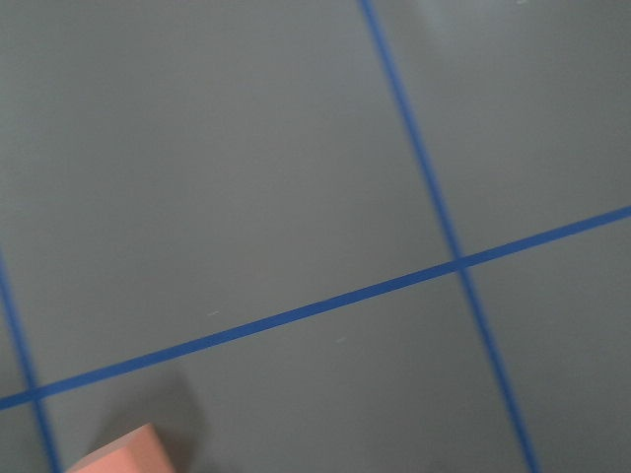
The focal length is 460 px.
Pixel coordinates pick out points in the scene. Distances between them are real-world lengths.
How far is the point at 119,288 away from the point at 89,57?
0.214 metres

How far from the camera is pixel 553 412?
0.422 metres

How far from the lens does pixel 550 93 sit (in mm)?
449

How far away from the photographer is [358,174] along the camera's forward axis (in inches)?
16.82

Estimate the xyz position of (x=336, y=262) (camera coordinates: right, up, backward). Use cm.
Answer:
(1.9, -2.2, -41.8)

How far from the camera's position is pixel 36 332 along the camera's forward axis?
39.5 cm

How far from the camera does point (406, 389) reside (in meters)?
0.413

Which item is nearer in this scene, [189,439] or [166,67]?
[189,439]

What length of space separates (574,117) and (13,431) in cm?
58.7

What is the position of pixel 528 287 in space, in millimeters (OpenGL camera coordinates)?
(201, -46, -431)

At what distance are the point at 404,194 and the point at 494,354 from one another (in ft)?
0.554

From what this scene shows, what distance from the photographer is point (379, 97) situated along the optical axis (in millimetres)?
435

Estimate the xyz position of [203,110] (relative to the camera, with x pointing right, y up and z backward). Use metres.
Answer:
(-0.103, 0.118, -0.422)

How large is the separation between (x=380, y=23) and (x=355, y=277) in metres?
0.246

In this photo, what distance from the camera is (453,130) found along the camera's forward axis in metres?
0.438

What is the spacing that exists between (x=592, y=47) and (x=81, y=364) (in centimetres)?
56.9

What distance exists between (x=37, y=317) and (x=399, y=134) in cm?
36.4

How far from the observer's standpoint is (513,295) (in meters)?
0.429

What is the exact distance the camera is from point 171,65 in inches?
16.69

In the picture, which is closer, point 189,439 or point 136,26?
point 189,439
